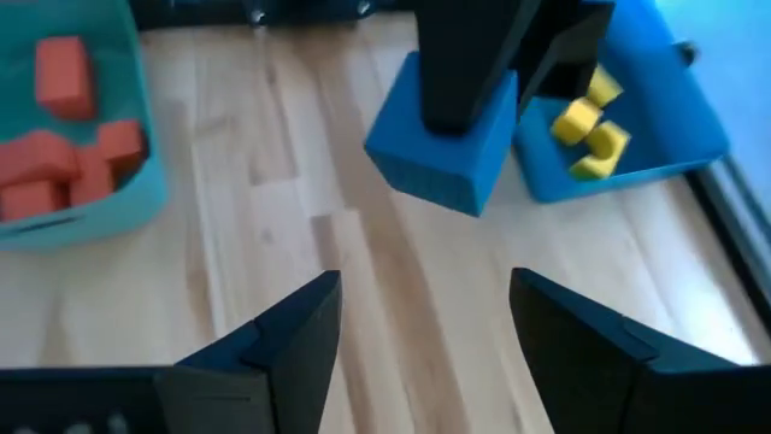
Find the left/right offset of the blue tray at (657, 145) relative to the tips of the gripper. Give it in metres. Measured left/right from the fingertips, the blue tray at (657, 145) sits 0.284m right.
